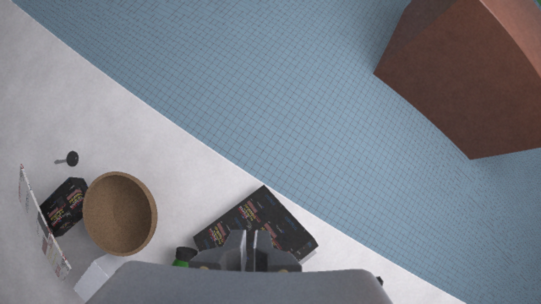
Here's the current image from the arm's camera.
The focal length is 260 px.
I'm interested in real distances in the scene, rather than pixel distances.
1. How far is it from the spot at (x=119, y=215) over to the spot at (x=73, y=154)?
134 millimetres
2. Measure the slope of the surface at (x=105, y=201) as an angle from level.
60 deg
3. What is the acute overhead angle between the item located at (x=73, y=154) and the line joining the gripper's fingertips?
25 deg
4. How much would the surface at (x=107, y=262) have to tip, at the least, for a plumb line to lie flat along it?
0 deg
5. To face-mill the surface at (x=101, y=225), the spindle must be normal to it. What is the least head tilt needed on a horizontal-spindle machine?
24 deg
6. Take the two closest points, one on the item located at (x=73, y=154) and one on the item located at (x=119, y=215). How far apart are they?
82 millimetres
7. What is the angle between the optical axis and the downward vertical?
10 deg
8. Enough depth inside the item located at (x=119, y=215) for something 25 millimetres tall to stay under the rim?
yes
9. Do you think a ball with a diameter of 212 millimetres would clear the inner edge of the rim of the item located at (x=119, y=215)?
no
